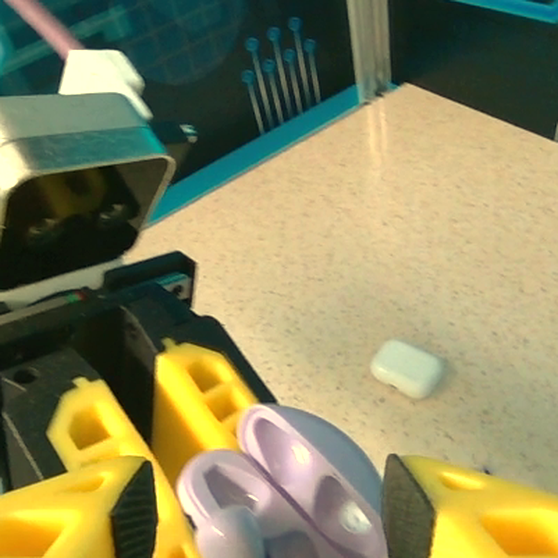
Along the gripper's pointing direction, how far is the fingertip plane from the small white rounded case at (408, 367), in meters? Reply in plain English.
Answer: Only counting the approach direction, the small white rounded case at (408, 367) is forward of the fingertip plane by 0.325 m.
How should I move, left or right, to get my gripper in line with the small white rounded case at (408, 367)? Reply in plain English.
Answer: To grasp the small white rounded case at (408, 367), the jaws have to slide right.
